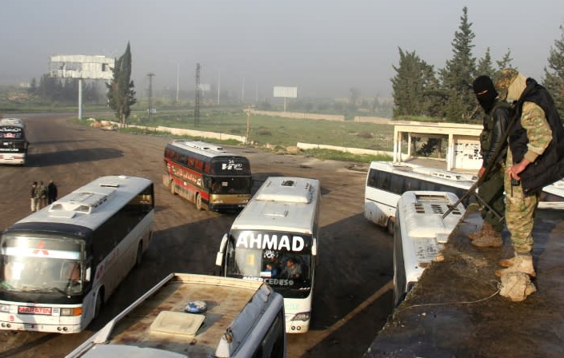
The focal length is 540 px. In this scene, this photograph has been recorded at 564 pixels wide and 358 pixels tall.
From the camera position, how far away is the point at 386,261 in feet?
62.4

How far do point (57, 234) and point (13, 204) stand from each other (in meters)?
17.0

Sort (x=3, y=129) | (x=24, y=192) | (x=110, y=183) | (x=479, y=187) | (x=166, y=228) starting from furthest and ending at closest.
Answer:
(x=3, y=129) → (x=24, y=192) → (x=166, y=228) → (x=110, y=183) → (x=479, y=187)

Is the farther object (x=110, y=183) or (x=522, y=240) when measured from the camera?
(x=110, y=183)

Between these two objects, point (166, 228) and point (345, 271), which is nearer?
point (345, 271)

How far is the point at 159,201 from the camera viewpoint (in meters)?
28.8

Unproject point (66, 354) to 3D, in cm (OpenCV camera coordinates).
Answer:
(-435, 353, 1092)

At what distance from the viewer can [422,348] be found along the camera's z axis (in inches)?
163

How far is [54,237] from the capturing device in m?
11.5

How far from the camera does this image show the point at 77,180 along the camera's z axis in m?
34.5

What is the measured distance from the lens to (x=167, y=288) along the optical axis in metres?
7.83

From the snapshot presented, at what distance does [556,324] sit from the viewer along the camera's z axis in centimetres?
457

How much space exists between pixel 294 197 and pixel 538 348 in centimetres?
1099

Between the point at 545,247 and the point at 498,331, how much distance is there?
9.97 ft

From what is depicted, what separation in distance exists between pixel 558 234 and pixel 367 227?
16.9 metres

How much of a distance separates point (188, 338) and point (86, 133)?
7160 centimetres

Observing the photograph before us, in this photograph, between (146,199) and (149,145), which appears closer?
(146,199)

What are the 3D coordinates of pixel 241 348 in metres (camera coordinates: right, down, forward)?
(-0.44, 1.84, 5.88)

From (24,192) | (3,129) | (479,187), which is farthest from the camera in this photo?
(3,129)

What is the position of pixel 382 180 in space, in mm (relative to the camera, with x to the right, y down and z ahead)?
(4433, 89, 23969)

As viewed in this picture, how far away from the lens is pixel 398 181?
23.0 metres

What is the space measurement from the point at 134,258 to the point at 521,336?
1377 centimetres

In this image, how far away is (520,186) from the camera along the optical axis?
5538 mm
